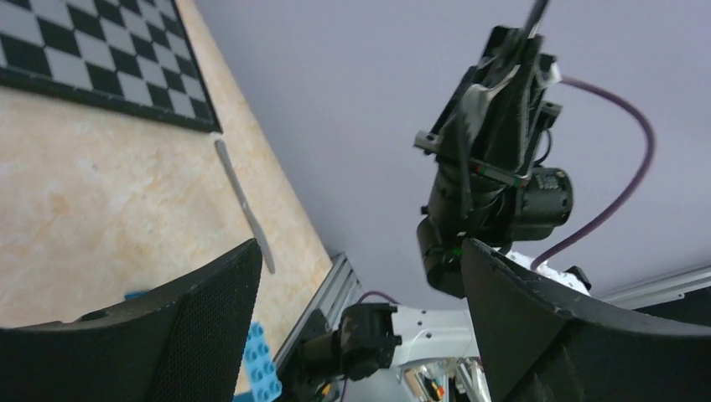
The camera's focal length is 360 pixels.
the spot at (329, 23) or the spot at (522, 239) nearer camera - The spot at (522, 239).
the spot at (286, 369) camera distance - 0.484 metres.
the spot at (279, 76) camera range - 0.738 metres.
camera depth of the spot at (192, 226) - 0.450 metres.
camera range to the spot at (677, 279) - 0.693 metres.
